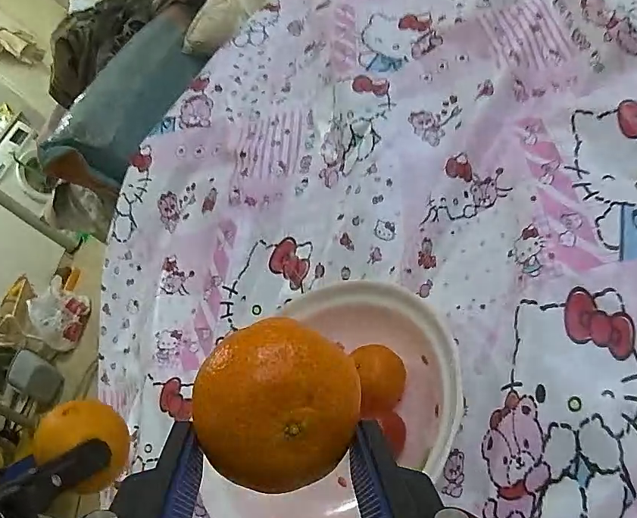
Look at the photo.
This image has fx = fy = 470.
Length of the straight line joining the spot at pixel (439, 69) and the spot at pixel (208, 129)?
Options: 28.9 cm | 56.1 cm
28.9 cm
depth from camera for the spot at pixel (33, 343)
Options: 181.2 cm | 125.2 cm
181.2 cm
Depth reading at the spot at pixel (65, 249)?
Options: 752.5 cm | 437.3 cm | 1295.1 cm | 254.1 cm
254.1 cm
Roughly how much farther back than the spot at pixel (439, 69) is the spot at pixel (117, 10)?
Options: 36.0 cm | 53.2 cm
36.0 cm
